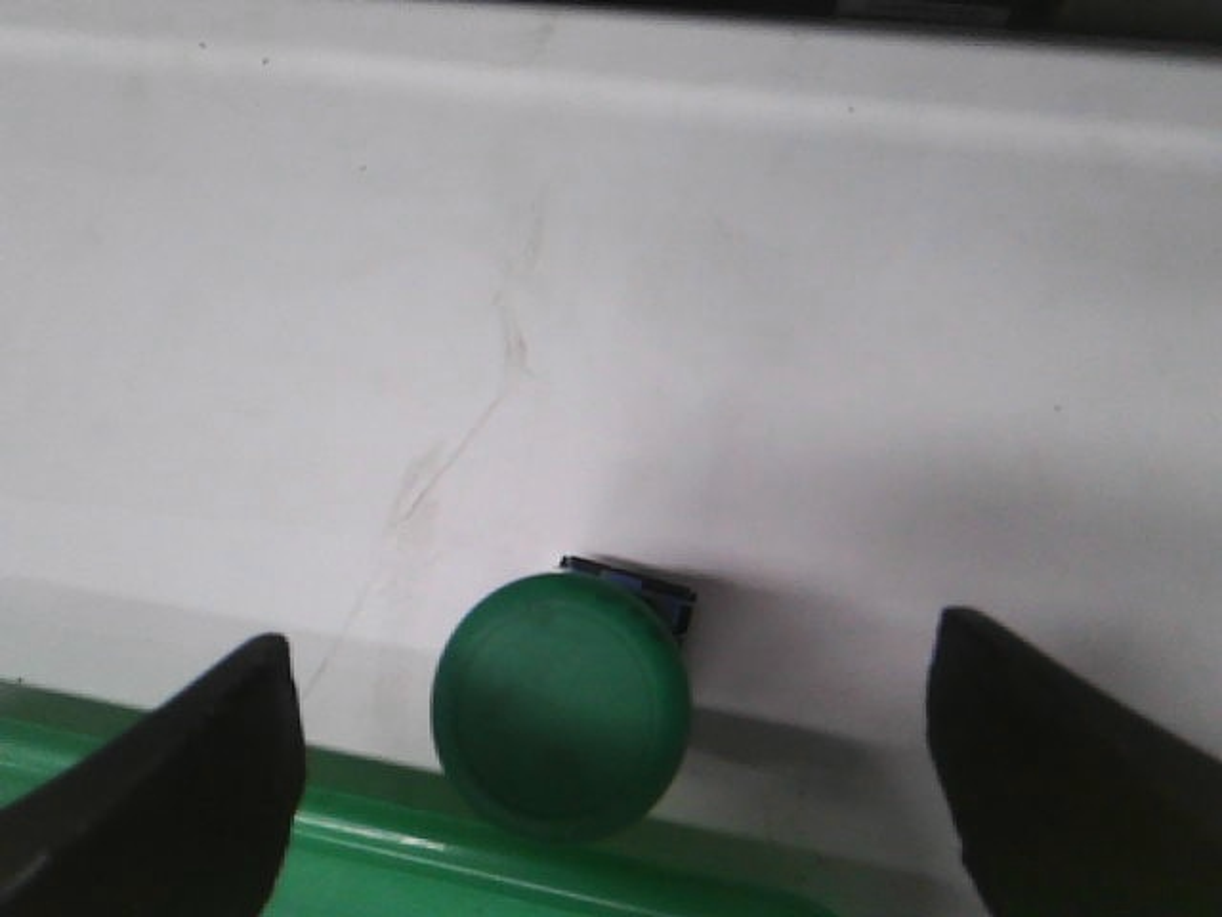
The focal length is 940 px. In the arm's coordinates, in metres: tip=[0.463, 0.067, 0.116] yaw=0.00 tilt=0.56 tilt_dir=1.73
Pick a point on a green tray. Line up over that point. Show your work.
Green tray: pixel (388, 845)
Going straight down, the gripper lands at: (643, 683)
Gap right in the image ~ -0.055 m
Gap up in the image ~ -0.033 m
Image right, in the arm's axes = (cos(yaw), sin(yaw)) = (cos(0.00), sin(0.00)) = (1.000, 0.000)
Image up, in the arm's axes = (-sin(yaw), cos(yaw)) = (0.000, 1.000)
Move = gap right * image right + gap up * image up = -0.055 * (1.000, 0.000) + (-0.033) * (0.000, 1.000) = (-0.055, -0.033) m
Goal = tip + move = (0.463, 0.067) + (-0.055, -0.033) = (0.408, 0.034) m
Distance to move = sqrt((-0.055)**2 + (-0.033)**2) = 0.064 m
Already lined up (within 0.02 m)? 0.064 >= 0.02, so no
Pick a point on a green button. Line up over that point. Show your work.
Green button: pixel (562, 698)
Going straight down, the gripper lands at: (643, 683)
Gap right in the image ~ -0.012 m
Gap up in the image ~ -0.002 m
Image right, in the arm's axes = (cos(yaw), sin(yaw)) = (cos(0.00), sin(0.00)) = (1.000, 0.000)
Image up, in the arm's axes = (-sin(yaw), cos(yaw)) = (0.000, 1.000)
Move = gap right * image right + gap up * image up = -0.012 * (1.000, 0.000) + (-0.002) * (0.000, 1.000) = (-0.012, -0.002) m
Goal = tip + move = (0.463, 0.067) + (-0.012, -0.002) = (0.451, 0.065) m
Distance to move = sqrt((-0.012)**2 + (-0.002)**2) = 0.012 m
Already lined up (within 0.02 m)? 0.012 < 0.02, so yes
